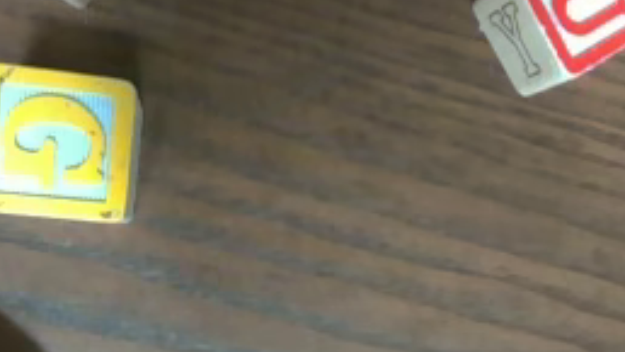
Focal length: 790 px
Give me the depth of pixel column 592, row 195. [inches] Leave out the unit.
8.8

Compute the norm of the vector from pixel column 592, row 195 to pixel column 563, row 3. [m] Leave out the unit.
0.060

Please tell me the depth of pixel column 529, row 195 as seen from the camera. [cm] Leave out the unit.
22.0

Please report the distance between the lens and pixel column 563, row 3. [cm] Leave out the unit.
19.2

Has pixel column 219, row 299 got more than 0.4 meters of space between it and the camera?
no

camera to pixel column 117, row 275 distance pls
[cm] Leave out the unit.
20.1

